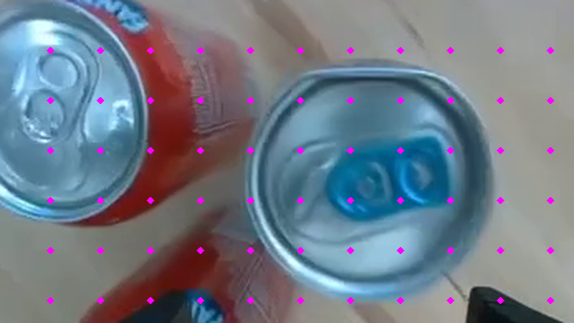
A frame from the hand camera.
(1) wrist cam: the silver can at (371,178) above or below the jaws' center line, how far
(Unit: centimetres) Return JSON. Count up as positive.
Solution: {"up_cm": 2.6}
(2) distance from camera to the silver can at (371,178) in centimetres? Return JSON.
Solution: {"answer_cm": 11.4}
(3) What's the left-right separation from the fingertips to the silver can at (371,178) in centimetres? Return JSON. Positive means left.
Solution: {"left_cm": -0.7}
